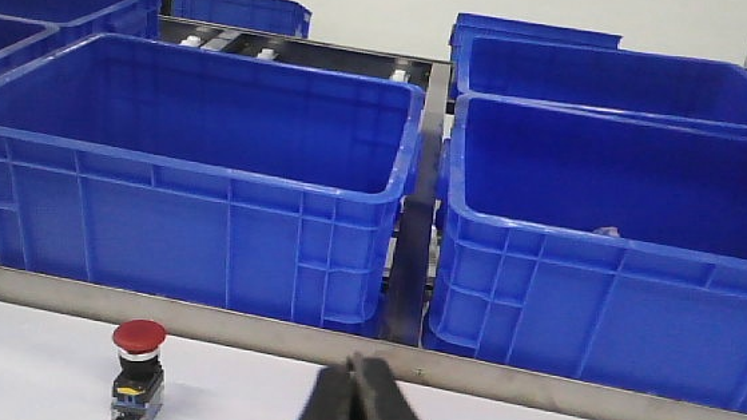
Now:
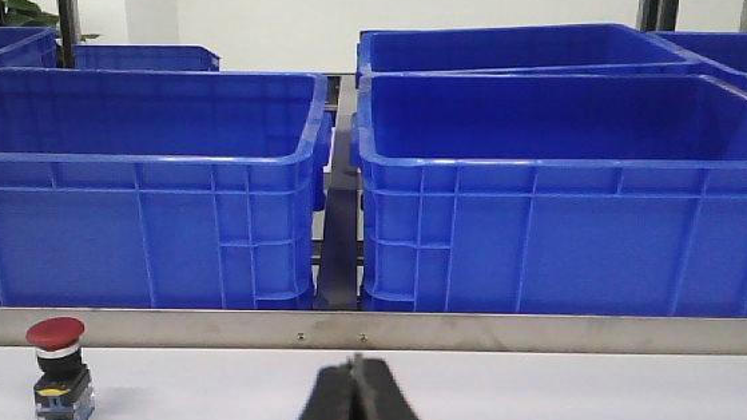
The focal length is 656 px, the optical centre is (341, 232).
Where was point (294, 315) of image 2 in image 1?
[357, 340]
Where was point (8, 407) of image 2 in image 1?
[86, 388]
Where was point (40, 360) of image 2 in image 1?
[122, 359]
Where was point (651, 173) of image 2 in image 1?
[745, 274]
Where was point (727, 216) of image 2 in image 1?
out of view
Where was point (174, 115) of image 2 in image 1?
[267, 104]
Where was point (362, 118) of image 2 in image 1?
[455, 153]
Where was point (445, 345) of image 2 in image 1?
[499, 395]
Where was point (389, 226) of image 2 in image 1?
[465, 274]
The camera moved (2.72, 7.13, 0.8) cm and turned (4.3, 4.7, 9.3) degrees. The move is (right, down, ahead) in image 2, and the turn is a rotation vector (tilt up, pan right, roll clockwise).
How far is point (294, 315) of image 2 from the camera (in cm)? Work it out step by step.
In image 1: (357, 340)
Lens distortion: small
Corrected for the turn = (357, 340) rotated by (-4.3, -4.7, -9.3) degrees = (325, 391)
Parallax in y = 391 - 315 = 76 px
Pixels from centre = 391 - 232 = 159 px
Depth = (focal length * move down - pixels from centre * move ahead) / parallax = (656 * 7.13 - 159 * 0.8) / 76 = (4677.28 - 127.2) / 76 = 4550.08 / 76 = 59.9 cm
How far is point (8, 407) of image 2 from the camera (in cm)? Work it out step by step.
In image 1: (86, 388)
Lens distortion: small
Corrected for the turn = (86, 388) rotated by (-4.3, -4.7, -9.3) degrees = (50, 494)
Parallax in y = 494 - 407 = 87 px
Pixels from centre = 494 - 232 = 262 px
Depth = (focal length * move down - pixels from centre * move ahead) / parallax = (656 * 7.13 - 262 * 0.8) / 87 = (4677.28 - 209.6) / 87 = 4467.68 / 87 = 51.4 cm
